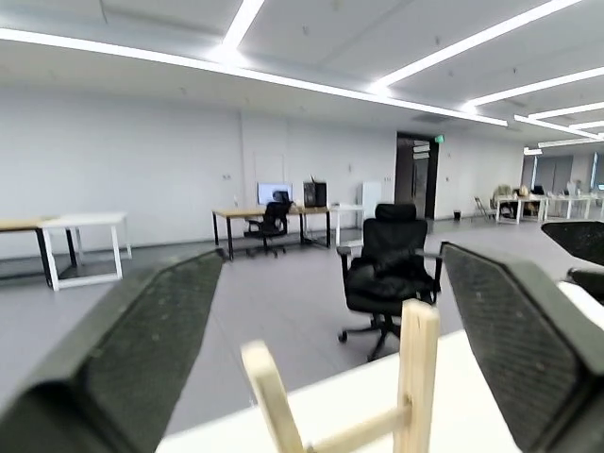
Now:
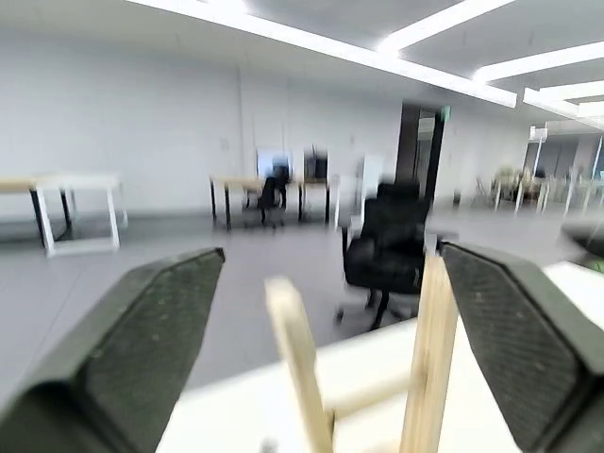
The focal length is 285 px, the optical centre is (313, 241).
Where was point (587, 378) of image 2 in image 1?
on the gripper
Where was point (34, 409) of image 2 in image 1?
on the gripper
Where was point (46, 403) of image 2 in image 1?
on the gripper
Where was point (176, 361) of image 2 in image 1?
on the gripper
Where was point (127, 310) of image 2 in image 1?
on the gripper
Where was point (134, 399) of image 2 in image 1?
on the gripper
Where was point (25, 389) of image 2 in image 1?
on the gripper
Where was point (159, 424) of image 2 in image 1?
on the gripper
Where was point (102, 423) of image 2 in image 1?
on the gripper
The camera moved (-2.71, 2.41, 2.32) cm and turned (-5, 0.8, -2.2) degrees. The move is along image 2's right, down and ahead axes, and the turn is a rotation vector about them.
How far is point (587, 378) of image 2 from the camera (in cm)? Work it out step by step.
In image 1: it moves with the camera, so can't triangulate
Estimated depth ≈ 4.8 cm
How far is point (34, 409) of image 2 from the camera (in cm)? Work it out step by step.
In image 1: it moves with the camera, so can't triangulate
Estimated depth ≈ 4.3 cm
